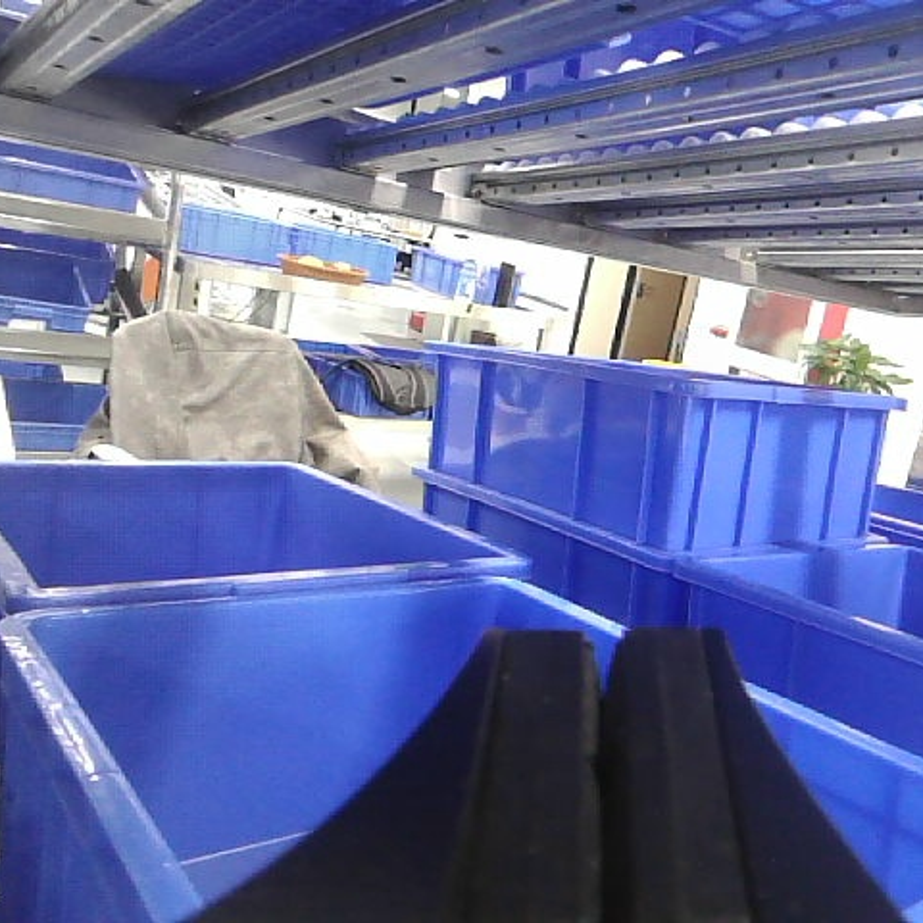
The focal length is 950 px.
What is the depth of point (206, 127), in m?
0.845
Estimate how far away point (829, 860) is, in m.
0.078
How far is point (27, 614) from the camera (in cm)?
48.3
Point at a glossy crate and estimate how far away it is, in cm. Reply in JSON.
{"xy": [675, 460], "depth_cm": 82.6}
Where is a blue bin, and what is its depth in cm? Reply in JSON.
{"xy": [172, 760], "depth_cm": 53.1}
